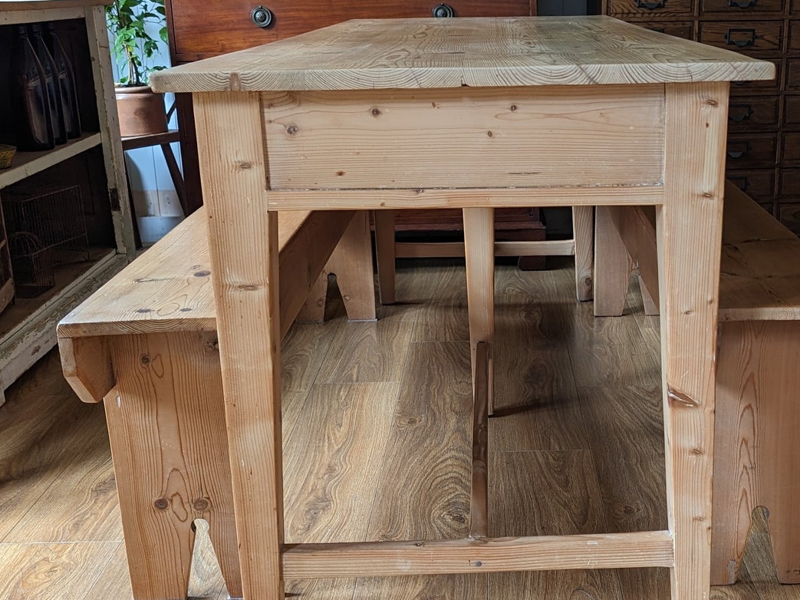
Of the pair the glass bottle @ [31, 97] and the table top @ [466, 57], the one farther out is the glass bottle.
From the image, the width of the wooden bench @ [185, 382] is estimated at 0.25 m.
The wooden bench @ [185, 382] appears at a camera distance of 2.33 m.
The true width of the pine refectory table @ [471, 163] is 0.69 m.
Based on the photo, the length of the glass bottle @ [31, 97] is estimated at 0.29 m.
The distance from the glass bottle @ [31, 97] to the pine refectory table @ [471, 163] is 1.94 m.
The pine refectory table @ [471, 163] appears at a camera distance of 2.07 m.
